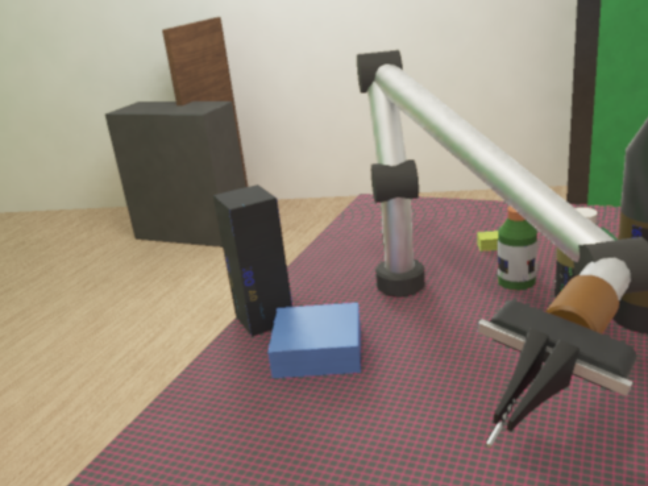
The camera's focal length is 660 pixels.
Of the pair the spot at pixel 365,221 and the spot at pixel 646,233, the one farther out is the spot at pixel 365,221.
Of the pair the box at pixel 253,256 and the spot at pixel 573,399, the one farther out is the box at pixel 253,256.
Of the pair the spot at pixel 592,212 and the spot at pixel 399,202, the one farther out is the spot at pixel 399,202.
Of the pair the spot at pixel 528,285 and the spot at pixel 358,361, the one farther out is the spot at pixel 528,285.
